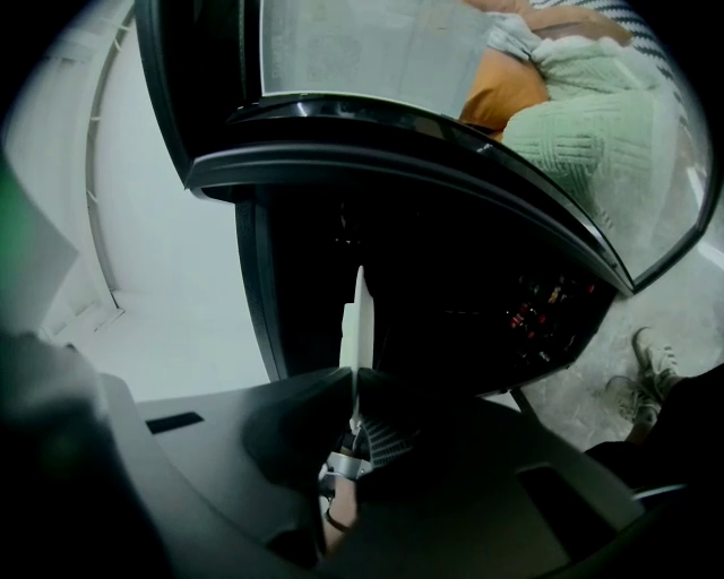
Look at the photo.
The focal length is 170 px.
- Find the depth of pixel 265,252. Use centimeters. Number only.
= 13.4
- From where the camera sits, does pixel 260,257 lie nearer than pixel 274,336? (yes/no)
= Yes
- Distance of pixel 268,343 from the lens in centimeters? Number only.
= 18.3
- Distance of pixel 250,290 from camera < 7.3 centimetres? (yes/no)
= No
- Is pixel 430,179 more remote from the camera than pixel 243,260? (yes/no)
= No
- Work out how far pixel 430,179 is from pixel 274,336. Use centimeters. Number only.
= 20.1
